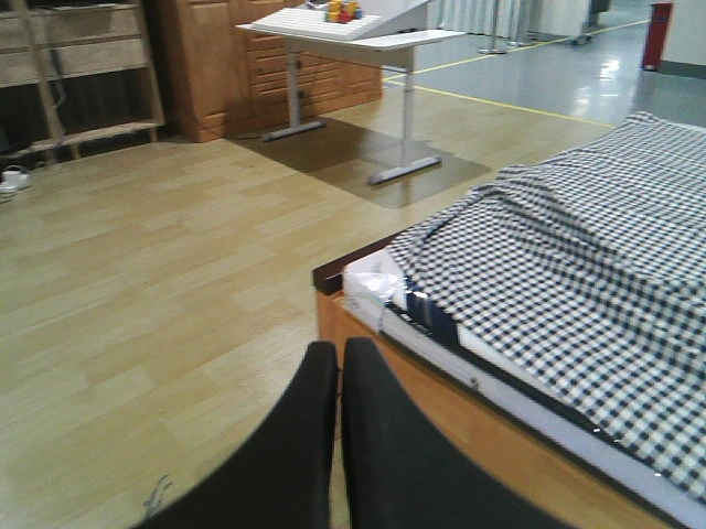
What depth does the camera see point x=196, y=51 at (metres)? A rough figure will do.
3.21 m
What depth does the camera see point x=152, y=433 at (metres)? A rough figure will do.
1.35 m
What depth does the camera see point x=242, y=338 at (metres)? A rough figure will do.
1.68 m
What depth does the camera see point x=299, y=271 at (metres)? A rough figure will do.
2.02 m
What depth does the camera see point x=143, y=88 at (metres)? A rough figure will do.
3.46 m
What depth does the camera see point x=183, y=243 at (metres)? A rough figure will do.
2.26 m
